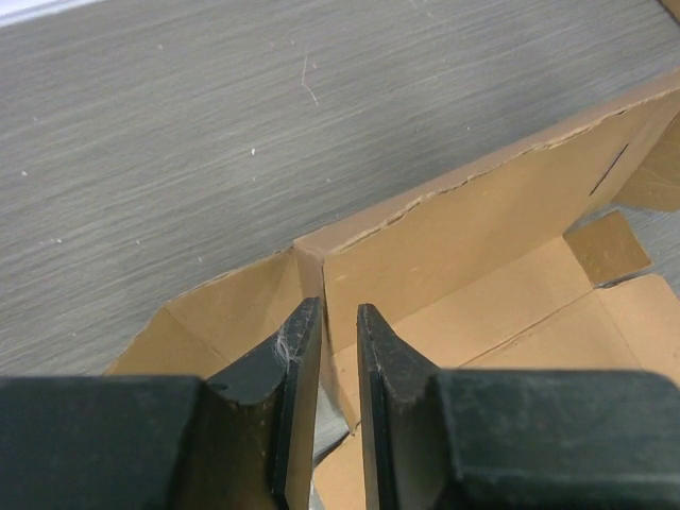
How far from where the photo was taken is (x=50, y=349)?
0.336 m

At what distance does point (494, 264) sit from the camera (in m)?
0.367

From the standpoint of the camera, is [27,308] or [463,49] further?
[463,49]

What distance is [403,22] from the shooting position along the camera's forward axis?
441 mm

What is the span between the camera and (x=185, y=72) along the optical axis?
40.4 centimetres

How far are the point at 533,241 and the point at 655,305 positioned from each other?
0.139 meters

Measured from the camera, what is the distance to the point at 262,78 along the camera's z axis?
16.14 inches

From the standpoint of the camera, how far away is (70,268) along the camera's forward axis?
1.153ft

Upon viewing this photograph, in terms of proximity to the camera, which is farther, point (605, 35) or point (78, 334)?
point (605, 35)

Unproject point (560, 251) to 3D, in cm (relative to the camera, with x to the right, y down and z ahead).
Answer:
(21.0, -0.5, 39.5)

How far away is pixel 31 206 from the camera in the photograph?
14.19 inches

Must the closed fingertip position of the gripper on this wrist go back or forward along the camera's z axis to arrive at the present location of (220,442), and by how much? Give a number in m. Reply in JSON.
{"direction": "back", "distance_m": 0.110}

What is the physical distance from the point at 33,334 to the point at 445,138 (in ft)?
1.335

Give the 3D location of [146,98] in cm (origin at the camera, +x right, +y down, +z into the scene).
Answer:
(-18.6, -15.1, 39.4)

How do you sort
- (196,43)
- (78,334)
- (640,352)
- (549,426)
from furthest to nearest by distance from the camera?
(196,43) → (640,352) → (78,334) → (549,426)

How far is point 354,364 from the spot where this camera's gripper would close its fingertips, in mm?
216

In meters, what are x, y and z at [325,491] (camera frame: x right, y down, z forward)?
(-0.012, 0.187, 0.328)

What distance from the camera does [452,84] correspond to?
16.87 inches

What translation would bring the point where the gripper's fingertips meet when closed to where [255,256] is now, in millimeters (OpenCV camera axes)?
(-73, -17, 219)

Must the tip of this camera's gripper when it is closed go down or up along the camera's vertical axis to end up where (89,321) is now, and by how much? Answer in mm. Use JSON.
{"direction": "down", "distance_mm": 37}

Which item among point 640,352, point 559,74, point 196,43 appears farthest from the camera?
point 559,74

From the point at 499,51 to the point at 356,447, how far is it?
1.386 ft

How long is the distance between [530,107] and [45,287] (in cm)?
49.0

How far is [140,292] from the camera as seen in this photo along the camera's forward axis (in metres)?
0.352

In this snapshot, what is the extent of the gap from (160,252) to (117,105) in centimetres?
15.2

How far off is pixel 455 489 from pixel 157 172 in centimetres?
39.9

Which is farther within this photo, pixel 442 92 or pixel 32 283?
pixel 442 92
